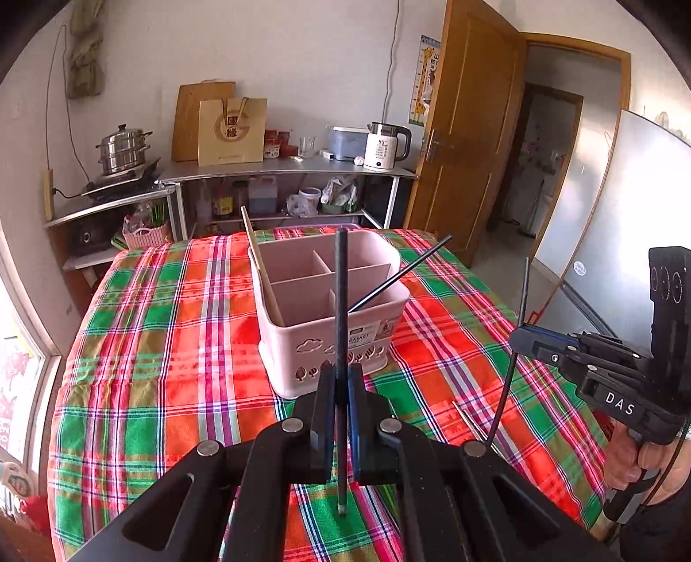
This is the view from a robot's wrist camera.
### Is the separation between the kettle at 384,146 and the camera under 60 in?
Yep

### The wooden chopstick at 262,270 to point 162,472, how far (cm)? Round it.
23 cm

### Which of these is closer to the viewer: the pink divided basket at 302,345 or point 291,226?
The pink divided basket at 302,345

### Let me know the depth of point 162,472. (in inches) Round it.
7 in

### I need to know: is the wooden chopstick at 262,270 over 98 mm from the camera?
Yep

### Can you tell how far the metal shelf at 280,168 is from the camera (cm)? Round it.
108 cm

